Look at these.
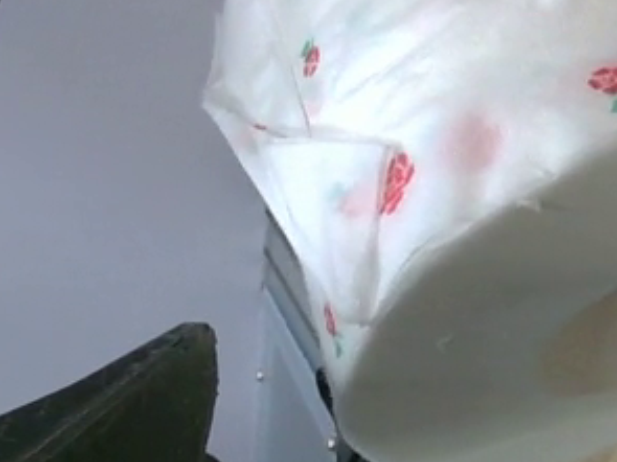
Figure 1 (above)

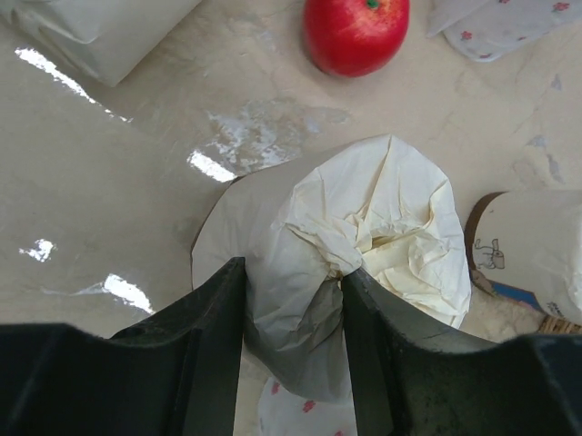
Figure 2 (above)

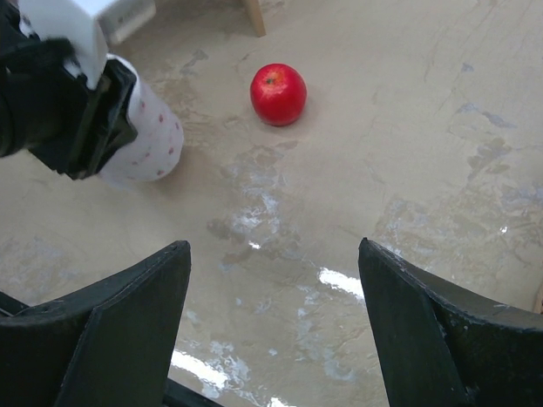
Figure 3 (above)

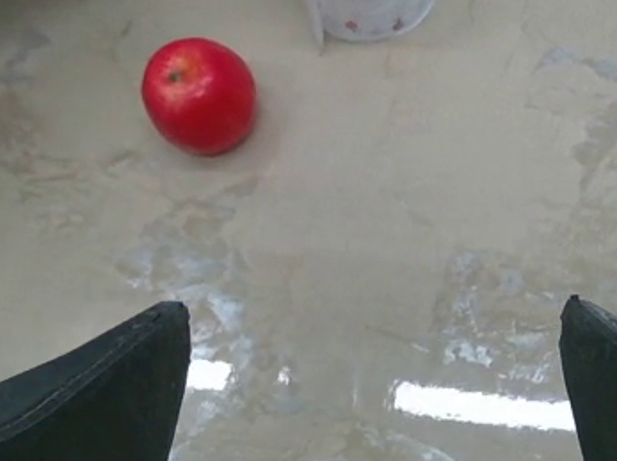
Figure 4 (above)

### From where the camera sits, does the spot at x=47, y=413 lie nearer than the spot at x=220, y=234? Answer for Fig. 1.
Yes.

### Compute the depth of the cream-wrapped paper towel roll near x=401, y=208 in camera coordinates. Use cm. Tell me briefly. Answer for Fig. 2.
Somewhere near 14.5 centimeters.

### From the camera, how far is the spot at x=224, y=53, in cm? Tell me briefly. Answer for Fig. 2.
Its depth is about 26.8 centimeters.

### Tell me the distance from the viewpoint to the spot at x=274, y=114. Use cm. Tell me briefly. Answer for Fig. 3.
Looks like 45.7 centimeters.

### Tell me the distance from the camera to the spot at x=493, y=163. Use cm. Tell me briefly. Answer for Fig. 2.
The camera is 36.5 centimeters from the spot at x=493, y=163.

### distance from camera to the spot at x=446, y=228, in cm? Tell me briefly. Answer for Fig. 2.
Roughly 15.7 centimeters from the viewpoint.

